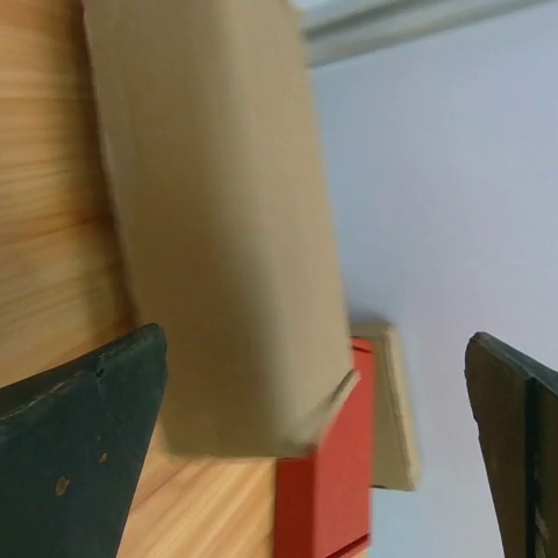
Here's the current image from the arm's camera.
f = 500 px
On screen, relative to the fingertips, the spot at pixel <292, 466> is lower.
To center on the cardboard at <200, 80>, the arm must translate left.
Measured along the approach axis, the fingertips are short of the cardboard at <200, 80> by 6.6 cm.
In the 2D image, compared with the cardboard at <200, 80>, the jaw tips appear lower.
